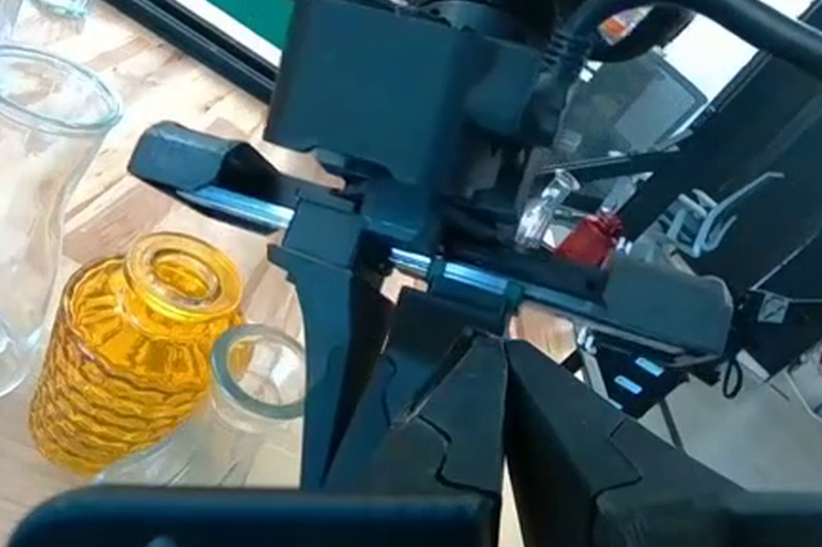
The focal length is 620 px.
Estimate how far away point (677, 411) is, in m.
2.894
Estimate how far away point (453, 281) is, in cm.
17.7
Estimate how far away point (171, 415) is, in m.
0.246
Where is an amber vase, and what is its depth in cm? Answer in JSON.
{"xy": [148, 309], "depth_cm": 22.5}
